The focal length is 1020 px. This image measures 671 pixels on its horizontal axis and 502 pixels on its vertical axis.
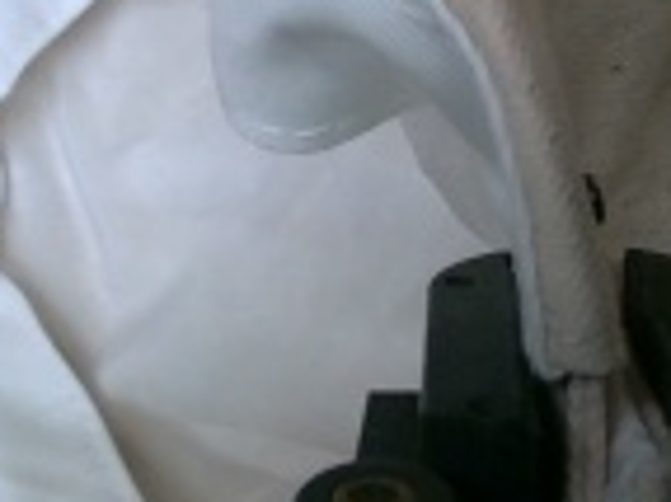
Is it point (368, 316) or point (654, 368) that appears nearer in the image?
point (654, 368)

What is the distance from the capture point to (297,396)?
0.220 m

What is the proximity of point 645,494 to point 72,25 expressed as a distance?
17.9 centimetres

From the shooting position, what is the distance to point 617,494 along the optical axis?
0.261 ft

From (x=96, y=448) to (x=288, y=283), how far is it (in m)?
0.058

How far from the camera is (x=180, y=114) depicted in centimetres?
22.0

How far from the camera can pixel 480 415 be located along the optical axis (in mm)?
77

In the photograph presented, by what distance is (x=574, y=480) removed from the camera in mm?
80

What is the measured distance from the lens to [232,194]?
0.716 ft

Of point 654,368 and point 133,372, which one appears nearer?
point 654,368

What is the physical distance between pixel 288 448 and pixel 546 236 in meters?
0.150

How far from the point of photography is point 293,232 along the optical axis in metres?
0.215

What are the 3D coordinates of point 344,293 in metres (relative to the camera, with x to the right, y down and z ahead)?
(0.003, 0.009, 0.213)

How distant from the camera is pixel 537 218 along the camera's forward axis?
3.21 inches

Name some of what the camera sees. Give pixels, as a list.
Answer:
- cap (659, 11)

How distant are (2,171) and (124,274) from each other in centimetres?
3.5

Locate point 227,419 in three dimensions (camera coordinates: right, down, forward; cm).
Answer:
(-2.2, 3.7, 22.6)
